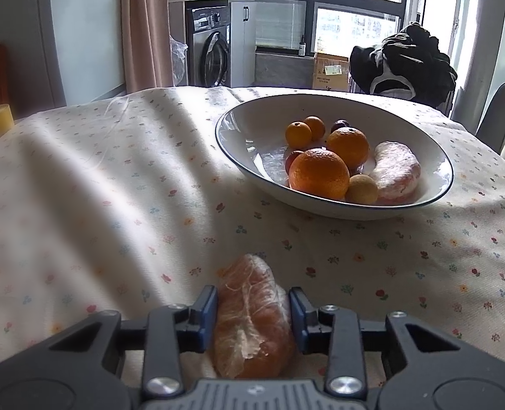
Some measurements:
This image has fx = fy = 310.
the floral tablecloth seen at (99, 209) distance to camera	21 centimetres.
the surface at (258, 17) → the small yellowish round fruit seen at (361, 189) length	284 centimetres.
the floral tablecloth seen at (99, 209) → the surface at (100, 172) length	8 centimetres.
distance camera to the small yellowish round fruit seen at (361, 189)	21 centimetres.
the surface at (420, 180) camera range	24 centimetres.
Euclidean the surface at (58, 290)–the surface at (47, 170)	15 centimetres.
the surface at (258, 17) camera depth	248 centimetres.
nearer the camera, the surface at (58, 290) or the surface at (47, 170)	The surface at (58, 290).
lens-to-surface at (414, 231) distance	22 centimetres.
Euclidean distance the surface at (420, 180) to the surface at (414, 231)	5 centimetres.
